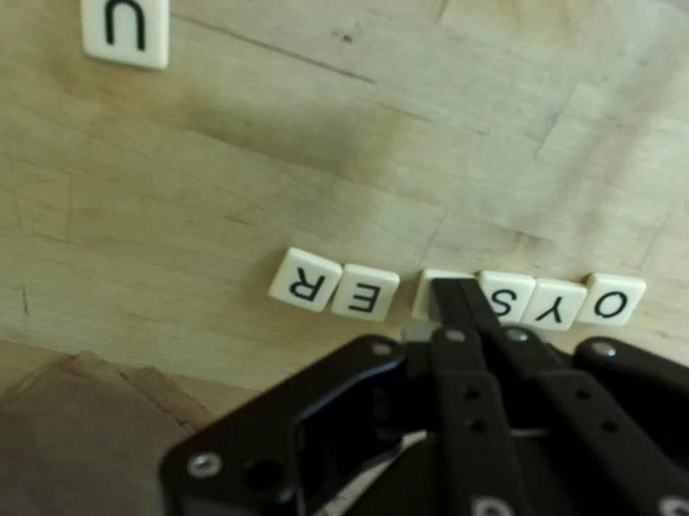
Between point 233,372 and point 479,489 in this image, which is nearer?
point 479,489

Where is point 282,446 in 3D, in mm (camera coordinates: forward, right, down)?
(90, -11, 32)

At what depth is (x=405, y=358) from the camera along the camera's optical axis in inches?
4.83

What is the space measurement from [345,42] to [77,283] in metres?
0.112

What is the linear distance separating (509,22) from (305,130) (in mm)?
58

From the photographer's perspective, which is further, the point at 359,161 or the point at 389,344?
the point at 359,161

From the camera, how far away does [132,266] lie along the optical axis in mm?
167

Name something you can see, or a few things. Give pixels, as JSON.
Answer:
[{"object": "partly covered tile", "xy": [425, 295]}]

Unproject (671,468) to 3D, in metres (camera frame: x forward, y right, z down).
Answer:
(0.074, 0.047, 0.030)

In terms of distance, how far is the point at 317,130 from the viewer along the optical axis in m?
0.144

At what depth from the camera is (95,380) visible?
0.191 meters

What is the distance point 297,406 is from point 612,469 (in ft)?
0.176

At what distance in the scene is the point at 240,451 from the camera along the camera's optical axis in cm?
8.9

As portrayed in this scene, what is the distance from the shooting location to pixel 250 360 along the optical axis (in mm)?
191

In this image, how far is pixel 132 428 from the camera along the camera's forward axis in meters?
0.204

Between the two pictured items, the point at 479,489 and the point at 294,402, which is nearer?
the point at 479,489

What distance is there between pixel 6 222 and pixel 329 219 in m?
0.094

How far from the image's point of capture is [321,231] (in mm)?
161
